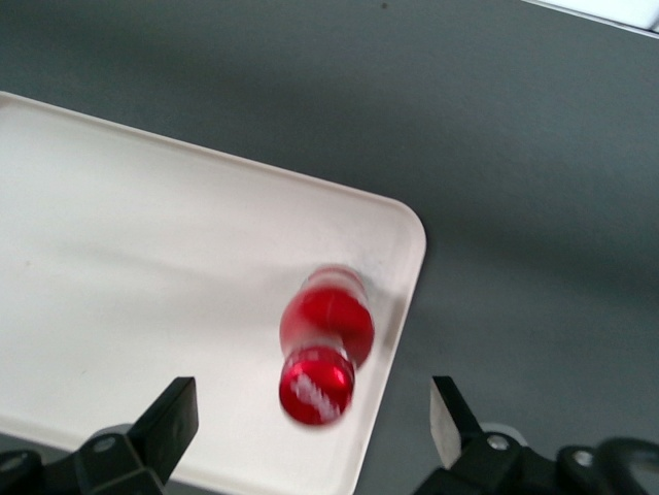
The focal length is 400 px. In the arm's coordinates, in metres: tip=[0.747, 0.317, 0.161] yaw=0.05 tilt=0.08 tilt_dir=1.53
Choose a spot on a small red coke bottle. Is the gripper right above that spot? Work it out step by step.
Small red coke bottle: pixel (319, 342)
Spot straight below the gripper: (309, 384)
Gap right in the picture ≈ 0.004 m
Gap up in the picture ≈ 0.017 m
Picture right, in the arm's axes = (cos(yaw), sin(yaw)) = (cos(0.05), sin(0.05)) = (0.999, 0.050)
Picture up, in the arm's axes = (-sin(yaw), cos(yaw)) = (-0.050, 0.999)
Move = gap right × picture right + gap up × picture up = 0.004 × (0.999, 0.050) + 0.017 × (-0.050, 0.999) = (0.003, 0.017) m
Goal = tip + move = (0.747, 0.317) + (0.003, 0.017) = (0.750, 0.334) m
Distance to move = √(0.003² + 0.017²) = 0.017 m
Lined up (within 0.02 m)? 0.017 < 0.02, so yes
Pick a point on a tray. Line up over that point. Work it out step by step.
Tray: pixel (157, 253)
Spot straight below the gripper: (309, 384)
Gap right in the picture ≈ -0.134 m
Gap up in the picture ≈ 0.043 m
Picture right, in the arm's axes = (cos(yaw), sin(yaw)) = (cos(0.05), sin(0.05)) = (0.999, 0.050)
Picture up, in the arm's axes = (-sin(yaw), cos(yaw)) = (-0.050, 0.999)
Move = gap right × picture right + gap up × picture up = -0.134 × (0.999, 0.050) + 0.043 × (-0.050, 0.999) = (-0.136, 0.036) m
Goal = tip + move = (0.747, 0.317) + (-0.136, 0.036) = (0.611, 0.353) m
Distance to move = √((-0.136)² + 0.036²) = 0.141 m
Lined up before the move (within 0.02 m)? 0.141 ≥ 0.02, so no
